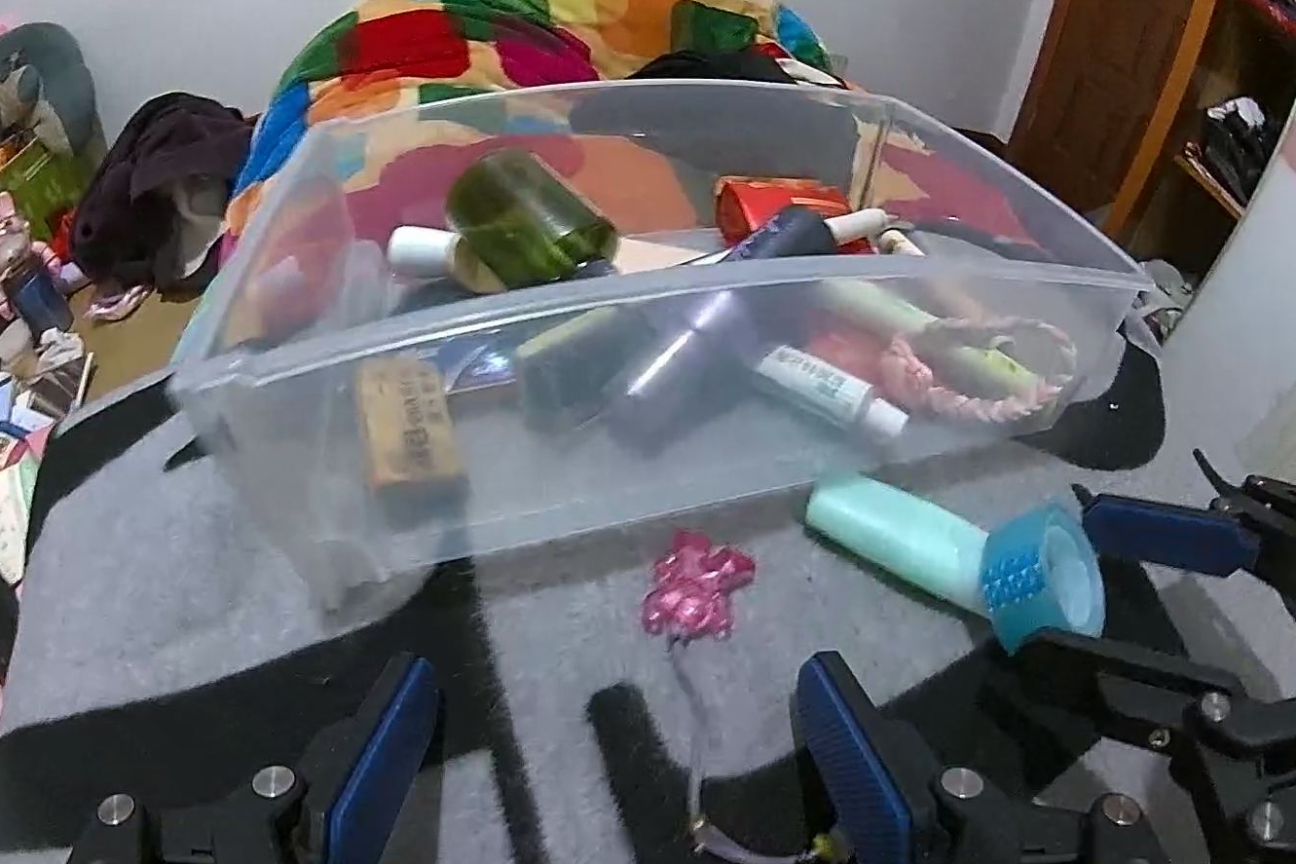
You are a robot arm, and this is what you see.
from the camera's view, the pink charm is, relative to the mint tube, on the left.
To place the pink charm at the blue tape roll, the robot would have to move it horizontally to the right in the image.
